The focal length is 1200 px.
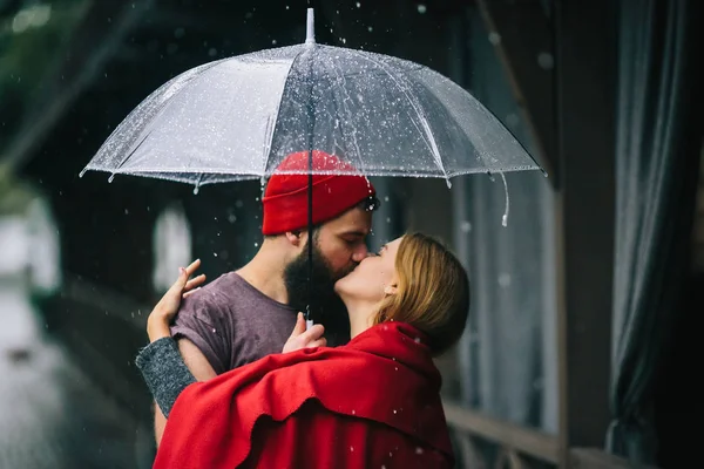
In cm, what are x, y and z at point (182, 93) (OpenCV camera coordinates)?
(-48, -40, 341)

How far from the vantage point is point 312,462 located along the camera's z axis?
10.4 ft

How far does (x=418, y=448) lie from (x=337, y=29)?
445cm

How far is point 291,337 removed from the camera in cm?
335

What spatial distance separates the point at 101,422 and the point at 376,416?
33.5 feet

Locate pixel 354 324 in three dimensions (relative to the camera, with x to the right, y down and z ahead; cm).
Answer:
(1, 25, 341)

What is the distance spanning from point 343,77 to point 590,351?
2.70 meters

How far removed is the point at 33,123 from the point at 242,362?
56.1 ft

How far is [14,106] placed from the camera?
73.8 ft

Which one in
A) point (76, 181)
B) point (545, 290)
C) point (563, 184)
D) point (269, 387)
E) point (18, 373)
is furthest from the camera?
point (76, 181)

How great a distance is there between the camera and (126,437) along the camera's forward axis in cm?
1154

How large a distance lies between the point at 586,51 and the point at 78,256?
103 feet

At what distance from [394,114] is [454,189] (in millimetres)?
4574

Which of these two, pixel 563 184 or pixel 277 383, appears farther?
pixel 563 184

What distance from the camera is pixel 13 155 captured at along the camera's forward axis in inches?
1002

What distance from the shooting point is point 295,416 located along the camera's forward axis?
316cm

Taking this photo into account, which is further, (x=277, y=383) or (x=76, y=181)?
(x=76, y=181)

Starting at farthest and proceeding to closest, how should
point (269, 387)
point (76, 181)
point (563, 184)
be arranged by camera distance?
point (76, 181) → point (563, 184) → point (269, 387)

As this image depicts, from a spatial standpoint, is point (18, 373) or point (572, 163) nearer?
point (572, 163)

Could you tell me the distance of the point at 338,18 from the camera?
23.8 ft

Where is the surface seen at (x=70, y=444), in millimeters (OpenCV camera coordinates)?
(-2712, 2032, 11609)

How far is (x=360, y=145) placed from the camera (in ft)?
10.4

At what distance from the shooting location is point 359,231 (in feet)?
11.5
